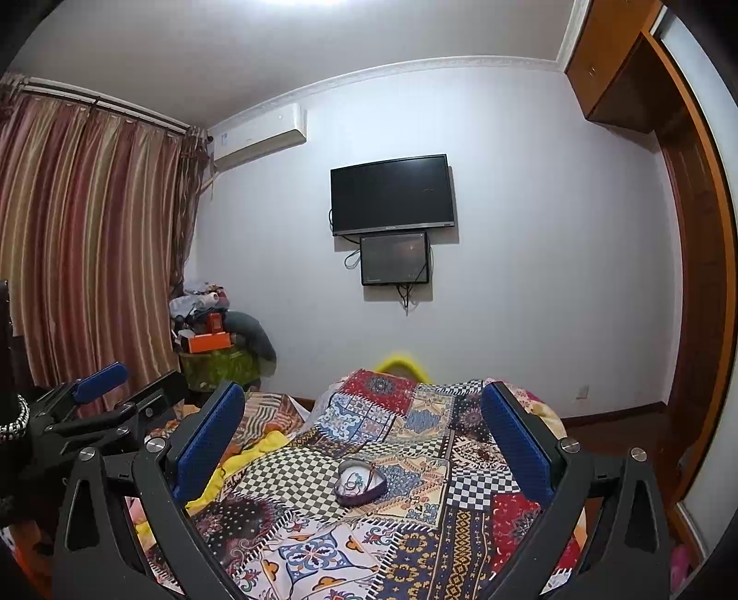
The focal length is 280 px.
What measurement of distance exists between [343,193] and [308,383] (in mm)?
1288

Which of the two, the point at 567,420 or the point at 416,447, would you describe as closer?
the point at 416,447

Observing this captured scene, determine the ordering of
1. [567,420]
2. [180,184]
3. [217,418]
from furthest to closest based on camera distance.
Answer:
[180,184], [567,420], [217,418]

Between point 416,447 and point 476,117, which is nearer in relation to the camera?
point 416,447

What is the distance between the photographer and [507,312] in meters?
1.480

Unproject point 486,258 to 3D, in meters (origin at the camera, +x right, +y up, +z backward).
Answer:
(0.720, 0.268, -1.493)

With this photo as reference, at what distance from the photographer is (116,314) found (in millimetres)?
1375

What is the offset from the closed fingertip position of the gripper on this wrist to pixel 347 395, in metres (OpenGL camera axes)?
(-0.040, -0.259, -0.773)

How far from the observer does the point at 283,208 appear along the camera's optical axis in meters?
1.878

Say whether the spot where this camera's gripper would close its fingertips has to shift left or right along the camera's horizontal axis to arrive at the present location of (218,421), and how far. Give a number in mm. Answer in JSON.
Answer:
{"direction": "left", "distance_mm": 54}

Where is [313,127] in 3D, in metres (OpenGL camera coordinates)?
(-0.330, 1.287, -1.755)

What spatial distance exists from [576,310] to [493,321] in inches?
21.52

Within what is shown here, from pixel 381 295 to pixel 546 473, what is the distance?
5.422 feet

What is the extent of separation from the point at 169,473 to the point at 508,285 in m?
1.678

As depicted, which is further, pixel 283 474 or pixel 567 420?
pixel 567 420

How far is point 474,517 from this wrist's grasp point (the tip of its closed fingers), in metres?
0.439

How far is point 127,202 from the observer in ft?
4.722

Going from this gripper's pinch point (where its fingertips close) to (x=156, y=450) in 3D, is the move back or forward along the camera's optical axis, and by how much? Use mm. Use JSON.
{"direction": "back", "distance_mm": 63}

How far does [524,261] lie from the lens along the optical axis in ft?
4.662

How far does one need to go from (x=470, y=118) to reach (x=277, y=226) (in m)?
1.500

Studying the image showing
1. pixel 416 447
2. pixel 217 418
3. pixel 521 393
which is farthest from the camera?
pixel 521 393

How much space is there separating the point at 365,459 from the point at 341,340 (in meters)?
1.252

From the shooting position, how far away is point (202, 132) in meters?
1.960

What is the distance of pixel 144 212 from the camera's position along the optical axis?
1.588 m

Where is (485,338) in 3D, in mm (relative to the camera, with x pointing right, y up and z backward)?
(732, -189, -1534)

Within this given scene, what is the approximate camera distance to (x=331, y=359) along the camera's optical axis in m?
1.855

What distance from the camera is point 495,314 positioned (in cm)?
150.4
